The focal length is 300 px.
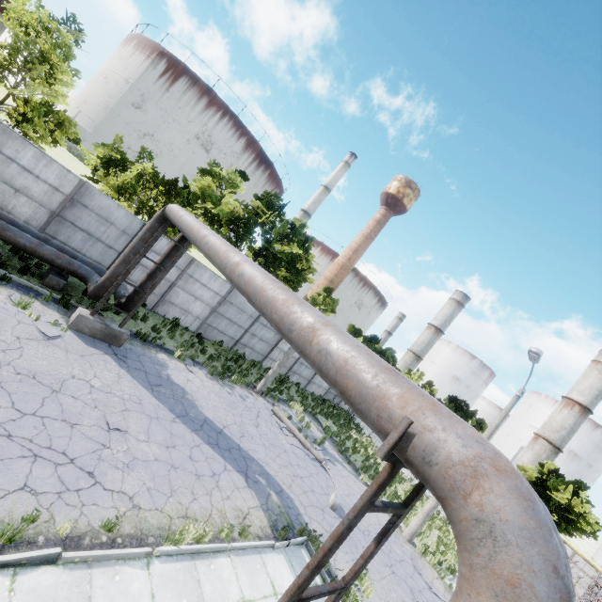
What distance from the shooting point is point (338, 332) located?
3.33 meters

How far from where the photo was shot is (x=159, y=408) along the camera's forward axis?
9523 mm

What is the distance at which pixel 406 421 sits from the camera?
2.33 metres

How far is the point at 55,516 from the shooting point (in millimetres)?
5027

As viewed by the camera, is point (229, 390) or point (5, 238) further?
point (229, 390)

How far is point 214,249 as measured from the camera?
6102 millimetres

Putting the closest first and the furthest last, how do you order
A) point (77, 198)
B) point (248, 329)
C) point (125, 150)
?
1. point (77, 198)
2. point (248, 329)
3. point (125, 150)

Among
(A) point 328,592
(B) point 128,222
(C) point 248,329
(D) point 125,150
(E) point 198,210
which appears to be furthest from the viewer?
(D) point 125,150

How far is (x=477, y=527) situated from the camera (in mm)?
1842

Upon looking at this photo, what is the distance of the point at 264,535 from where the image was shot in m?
7.98

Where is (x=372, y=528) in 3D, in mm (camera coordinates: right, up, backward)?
(2981, -9534, -12633)

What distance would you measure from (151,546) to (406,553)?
12.0 meters

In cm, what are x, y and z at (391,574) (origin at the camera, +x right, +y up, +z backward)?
(321, -967, -1065)

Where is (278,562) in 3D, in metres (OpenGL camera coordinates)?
(-0.55, -6.54, -7.54)

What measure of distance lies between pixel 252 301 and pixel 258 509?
7299 millimetres

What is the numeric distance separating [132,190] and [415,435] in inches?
725

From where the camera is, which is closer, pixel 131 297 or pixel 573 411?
pixel 131 297

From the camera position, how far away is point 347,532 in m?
2.54

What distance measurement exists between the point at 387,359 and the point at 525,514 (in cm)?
3563

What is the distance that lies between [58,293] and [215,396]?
722 cm

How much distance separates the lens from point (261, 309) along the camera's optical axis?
434cm

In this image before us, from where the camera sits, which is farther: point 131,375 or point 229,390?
point 229,390

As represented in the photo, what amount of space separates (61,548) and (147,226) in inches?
347
